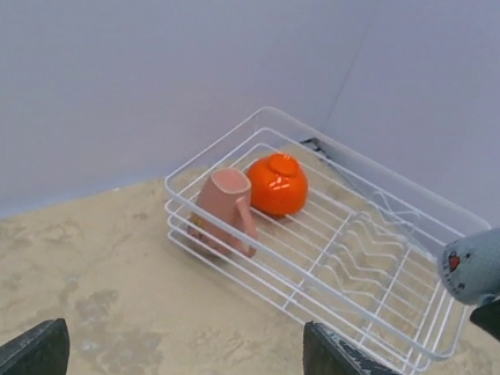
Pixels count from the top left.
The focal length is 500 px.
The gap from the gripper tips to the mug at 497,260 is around 41.9 cm.
